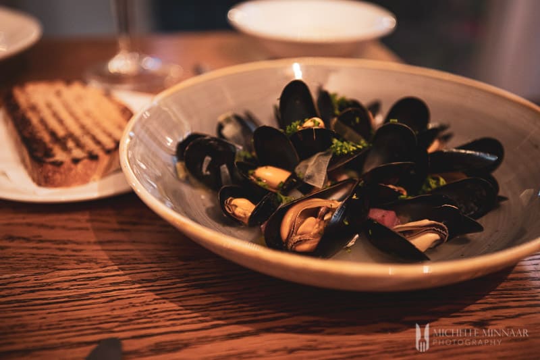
**I want the one farther from the camera, the wine glass base or the mussel @ (417,225). Answer in a sentence.**
It's the wine glass base.

**Tell me the distance from the viewpoint to the open mussel shell @ (434,213). [millimetres] Tell me briefly.**
336 millimeters from the camera.

**Which is farther away in this picture, point (374,248) or point (362,279)? Tell me briefly.**
Farther: point (374,248)

**Tell me how far into the scene point (440,306) sits, measured from the camera. [millimetres] Tell me briefly.**
Maybe 323 millimeters.

**How far does the camera sit from point (364,236) (millimetres)? Answer in a sentence.**
Point (364,236) sits about 344 millimeters away.

**So how far is point (362,279) from the open mussel shell @ (434,213) (millimetres)? Tell me briefly.**
Somewhere around 75 millimeters.

**Calculate the distance from the mussel @ (417,225) to the wine glass base @ (133,73). [millimetres] Answer in a sentence.**
I get 364 millimeters.

